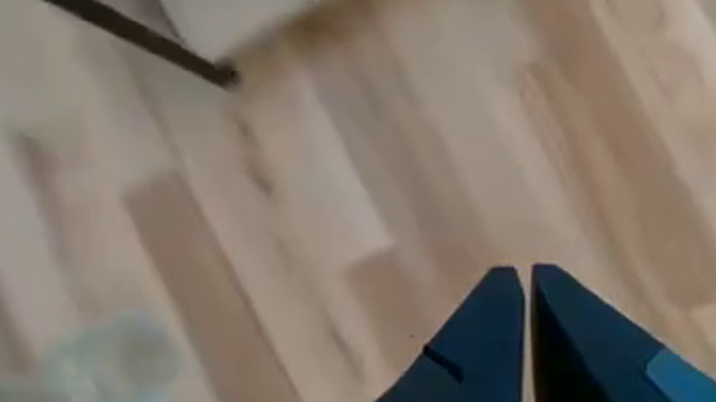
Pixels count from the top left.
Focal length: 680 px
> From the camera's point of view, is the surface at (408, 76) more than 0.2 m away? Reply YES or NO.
YES
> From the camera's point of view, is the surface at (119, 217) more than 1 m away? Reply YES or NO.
NO
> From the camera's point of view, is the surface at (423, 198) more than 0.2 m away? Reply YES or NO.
YES
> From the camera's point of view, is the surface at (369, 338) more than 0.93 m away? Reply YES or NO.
NO
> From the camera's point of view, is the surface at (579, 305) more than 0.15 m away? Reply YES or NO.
NO
